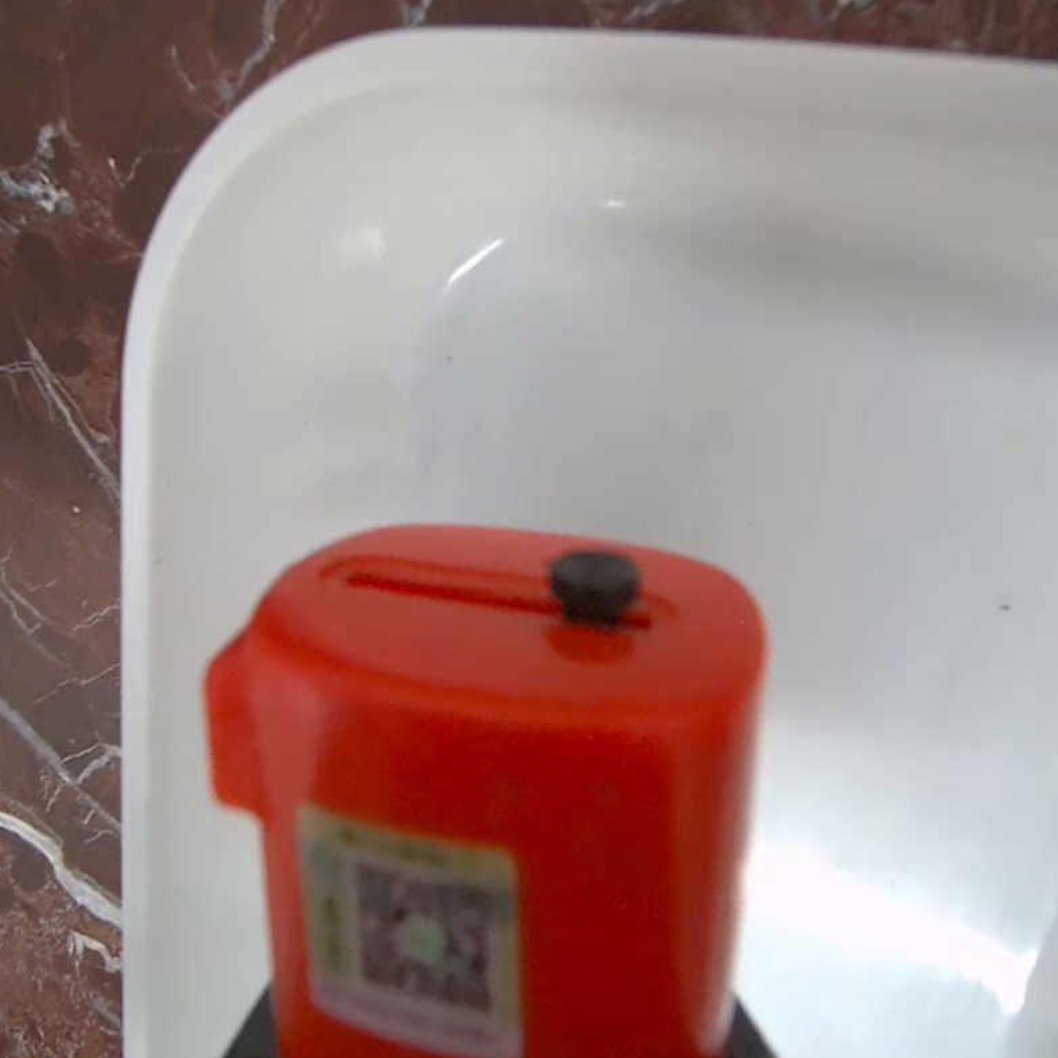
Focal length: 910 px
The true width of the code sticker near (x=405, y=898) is 1.4 centimeters.
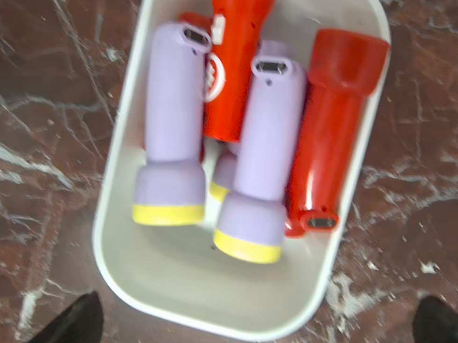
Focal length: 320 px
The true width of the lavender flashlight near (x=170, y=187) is 3.7 centimeters.
